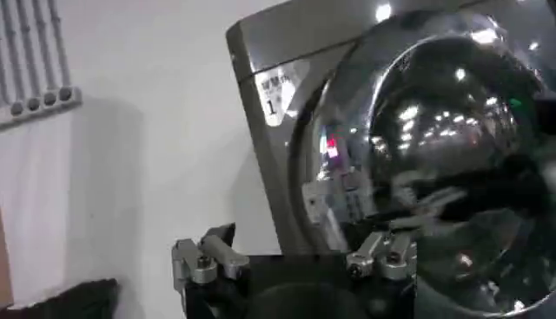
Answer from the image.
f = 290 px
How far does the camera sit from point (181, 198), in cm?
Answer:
147.8 cm.
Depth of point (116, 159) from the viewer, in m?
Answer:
1.535 m.
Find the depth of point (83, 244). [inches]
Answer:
60.6 in.
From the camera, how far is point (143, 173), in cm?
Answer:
151.1 cm.
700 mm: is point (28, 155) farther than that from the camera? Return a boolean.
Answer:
True
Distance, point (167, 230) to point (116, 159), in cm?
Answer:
47.2 cm.
